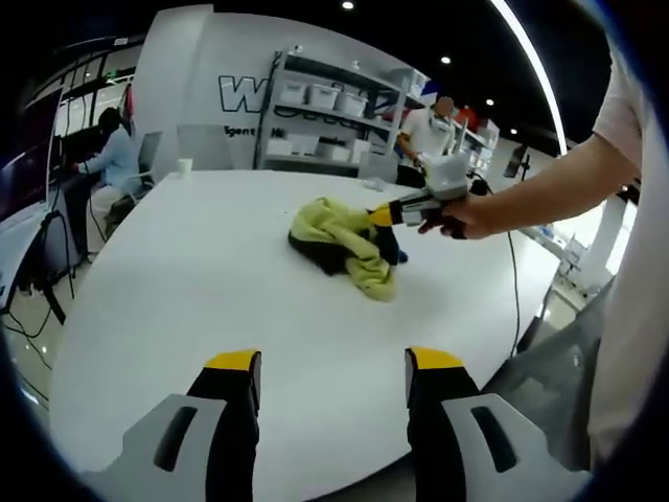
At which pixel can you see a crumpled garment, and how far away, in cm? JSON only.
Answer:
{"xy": [338, 240], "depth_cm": 39.0}

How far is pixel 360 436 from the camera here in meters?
0.16

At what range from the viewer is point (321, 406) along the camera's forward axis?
187 mm

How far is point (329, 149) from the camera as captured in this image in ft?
7.92

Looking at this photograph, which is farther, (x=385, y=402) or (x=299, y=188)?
(x=299, y=188)

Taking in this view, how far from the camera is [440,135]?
55.81 inches

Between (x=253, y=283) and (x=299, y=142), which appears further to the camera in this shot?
(x=299, y=142)

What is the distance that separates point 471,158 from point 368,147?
2.47 metres

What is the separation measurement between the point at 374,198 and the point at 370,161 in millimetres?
1452

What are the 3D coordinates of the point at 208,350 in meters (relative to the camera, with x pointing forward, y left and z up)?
(0.207, 0.152, -0.117)

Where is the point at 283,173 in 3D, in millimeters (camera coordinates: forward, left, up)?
(1096, 289, 406)

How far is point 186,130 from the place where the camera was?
2.832ft

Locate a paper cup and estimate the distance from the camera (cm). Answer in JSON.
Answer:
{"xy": [186, 163], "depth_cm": 71.5}

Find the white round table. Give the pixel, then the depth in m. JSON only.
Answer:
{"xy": [208, 282], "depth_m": 0.303}

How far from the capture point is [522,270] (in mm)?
647

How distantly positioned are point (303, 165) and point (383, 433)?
280.3cm

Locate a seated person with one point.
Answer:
(111, 157)

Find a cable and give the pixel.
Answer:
(516,300)

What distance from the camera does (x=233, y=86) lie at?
1816 mm

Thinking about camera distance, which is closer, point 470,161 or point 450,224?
point 450,224

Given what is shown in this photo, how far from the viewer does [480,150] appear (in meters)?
3.85

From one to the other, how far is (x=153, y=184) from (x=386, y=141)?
3.08 metres
